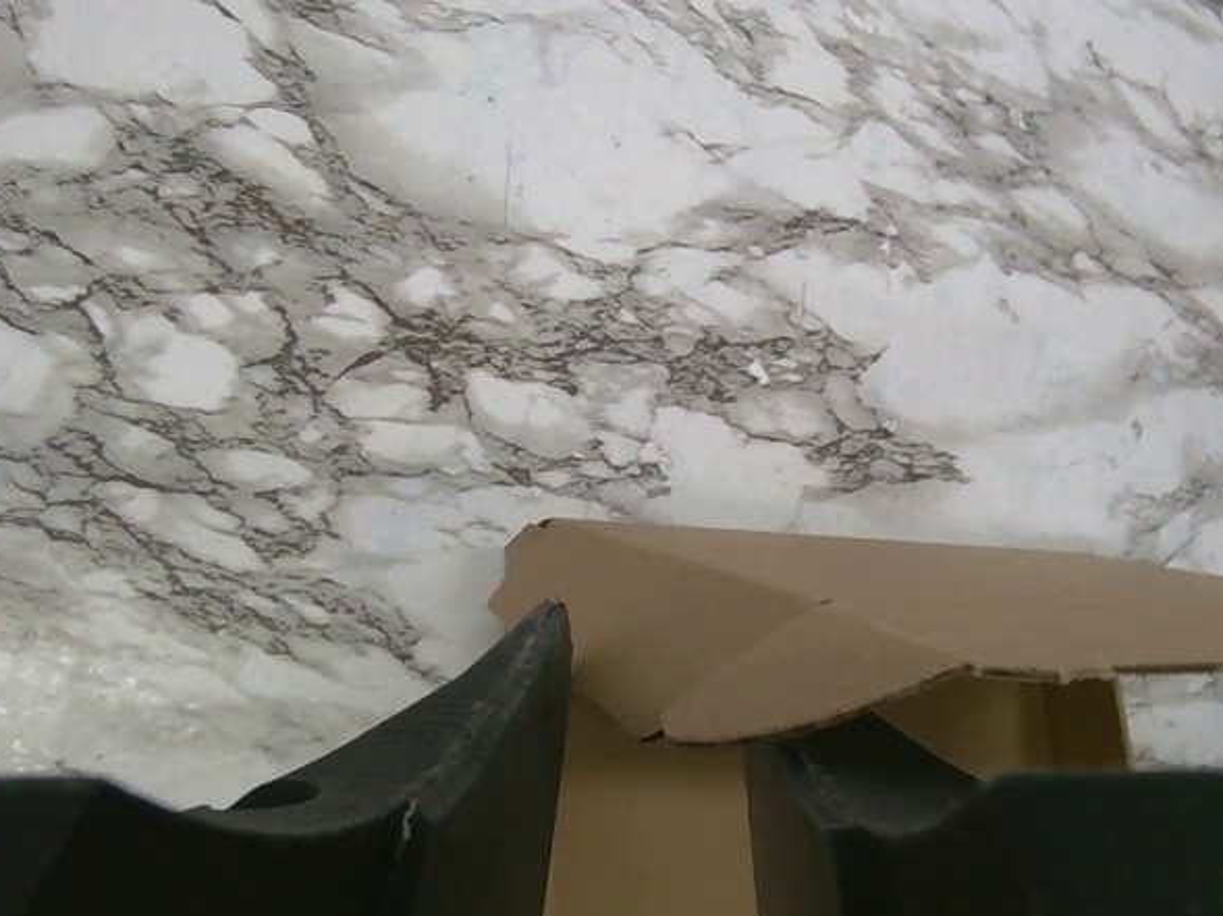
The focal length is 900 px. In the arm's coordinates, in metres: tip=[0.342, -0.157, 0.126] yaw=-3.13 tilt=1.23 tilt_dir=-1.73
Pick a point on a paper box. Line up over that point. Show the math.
Paper box: pixel (750, 634)
Spot straight below the gripper: (493, 696)
Gap right in the picture ≈ -0.002 m
Gap up in the picture ≈ -0.008 m (measured in the arm's xy plane; from this camera angle, the point appears above the landing spot)
Picture right, in the arm's axes = (cos(yaw), sin(yaw)) = (cos(-3.13), sin(-3.13)) = (-1.000, -0.012)
Picture up, in the arm's axes = (-sin(yaw), cos(yaw)) = (0.012, -1.000)
Move = gap right × picture right + gap up × picture up = -0.002 × (-1.000, -0.012) + (-0.008) × (0.012, -1.000) = (0.002, 0.008) m
Target = tip + move = (0.342, -0.157) + (0.002, 0.008) = (0.344, -0.149) m
Length of the move = √(0.002² + 0.008²) = 0.008 m
Already lined up (within 0.02 m)? 0.008 < 0.02, so yes
